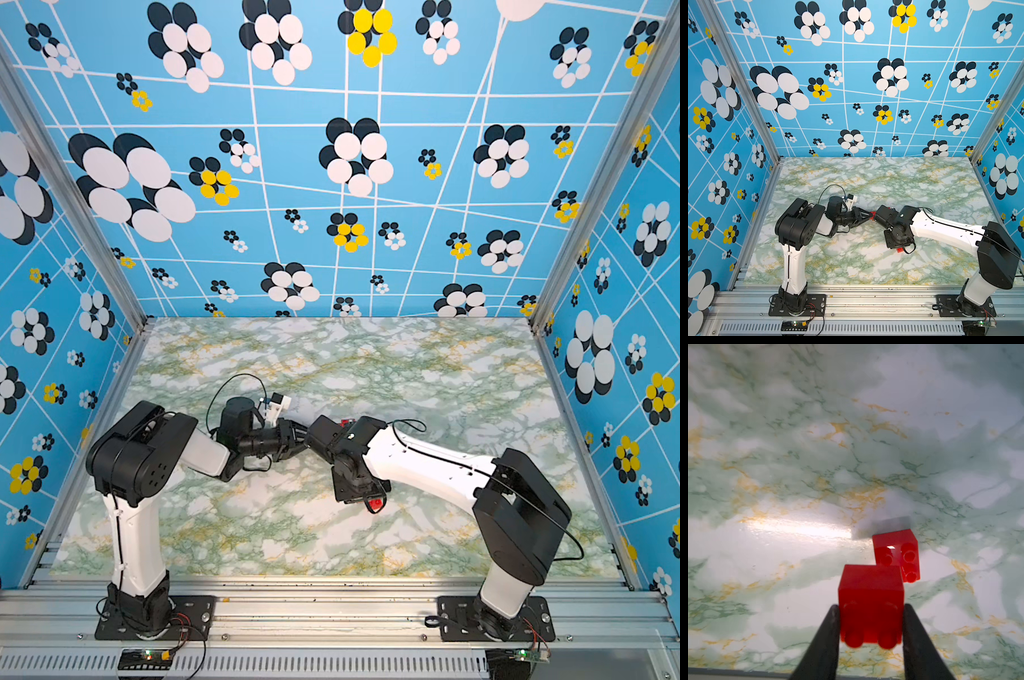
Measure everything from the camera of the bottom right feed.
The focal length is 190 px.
the loose brick located at [896, 553] z-depth = 0.131 m
depth reading for the surface at [849, 547] = 0.152 m
the surface at [919, 468] depth (from camera) = 0.134 m
